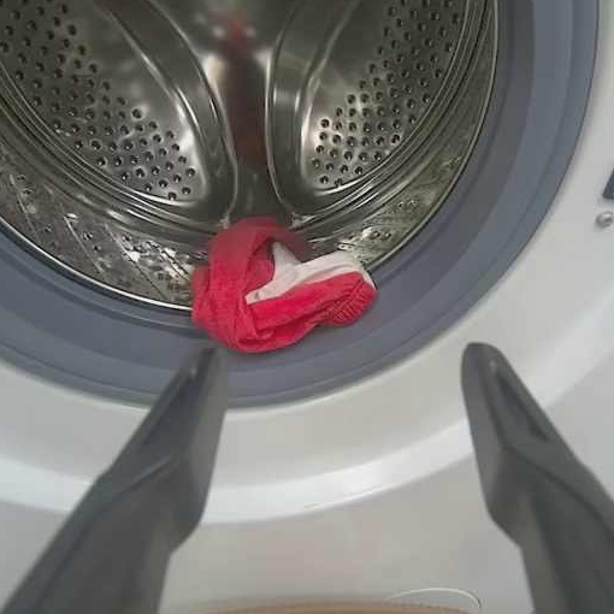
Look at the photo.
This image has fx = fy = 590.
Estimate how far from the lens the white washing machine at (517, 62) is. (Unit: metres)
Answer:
0.259 m
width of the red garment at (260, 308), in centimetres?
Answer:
8.3 cm
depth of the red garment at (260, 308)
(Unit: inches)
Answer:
13.1 in
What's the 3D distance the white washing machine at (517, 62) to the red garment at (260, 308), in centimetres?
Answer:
18.4 cm
